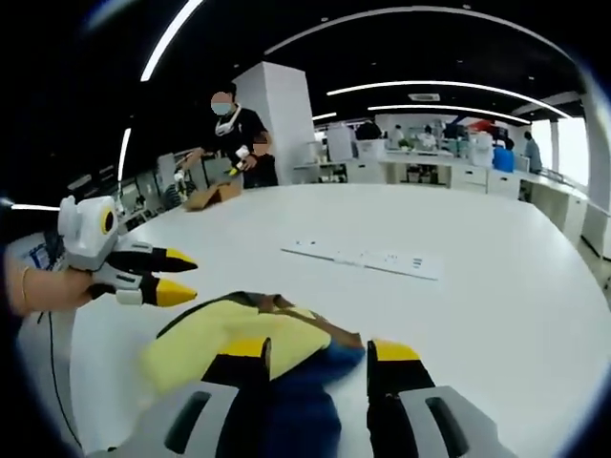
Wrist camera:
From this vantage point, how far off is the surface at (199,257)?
Around 427 millimetres.

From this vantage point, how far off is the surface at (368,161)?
Around 2032 millimetres.

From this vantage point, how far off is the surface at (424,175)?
Around 3714 millimetres.

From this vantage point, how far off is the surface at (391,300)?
Around 223 millimetres.

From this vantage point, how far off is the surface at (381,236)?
Around 376 millimetres.

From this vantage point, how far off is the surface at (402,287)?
Around 239 millimetres.

